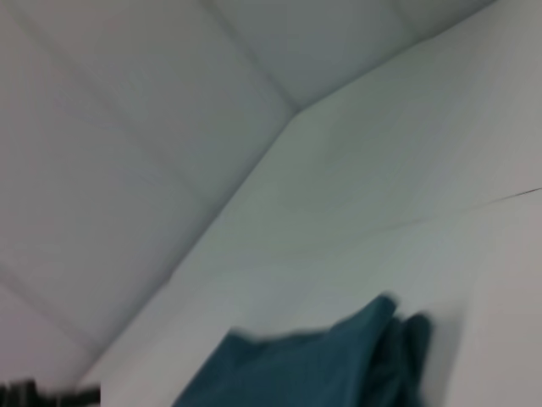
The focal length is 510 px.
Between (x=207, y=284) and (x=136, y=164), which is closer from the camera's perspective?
(x=207, y=284)

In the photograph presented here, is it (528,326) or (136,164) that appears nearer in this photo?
(528,326)

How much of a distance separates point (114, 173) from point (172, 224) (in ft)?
0.506

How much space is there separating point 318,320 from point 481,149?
259 millimetres

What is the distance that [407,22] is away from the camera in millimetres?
1032

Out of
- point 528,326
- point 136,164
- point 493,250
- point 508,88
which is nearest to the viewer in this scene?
point 528,326

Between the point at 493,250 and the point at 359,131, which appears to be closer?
the point at 493,250

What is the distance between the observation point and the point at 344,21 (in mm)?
1090

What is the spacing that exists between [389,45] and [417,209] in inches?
24.79

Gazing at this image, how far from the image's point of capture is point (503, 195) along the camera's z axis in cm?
47.8

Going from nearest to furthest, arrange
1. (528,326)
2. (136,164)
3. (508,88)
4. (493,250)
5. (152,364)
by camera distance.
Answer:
(528,326) < (493,250) < (508,88) < (152,364) < (136,164)

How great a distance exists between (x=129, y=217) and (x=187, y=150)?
0.209 m

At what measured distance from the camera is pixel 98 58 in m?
1.051

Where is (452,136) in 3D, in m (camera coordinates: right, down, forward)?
(0.219, -0.086, 0.640)

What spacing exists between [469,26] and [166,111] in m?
0.627

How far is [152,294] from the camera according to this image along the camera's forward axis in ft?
3.306

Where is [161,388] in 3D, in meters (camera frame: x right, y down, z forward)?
(-0.145, 0.232, 0.656)

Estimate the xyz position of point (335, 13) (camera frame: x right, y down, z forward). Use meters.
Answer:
(0.126, -0.404, 1.087)

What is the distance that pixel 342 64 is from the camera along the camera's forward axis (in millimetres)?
1172

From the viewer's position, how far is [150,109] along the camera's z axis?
109.9 cm

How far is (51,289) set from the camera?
899mm

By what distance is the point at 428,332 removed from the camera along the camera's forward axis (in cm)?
40.4

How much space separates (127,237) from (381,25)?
0.668 meters
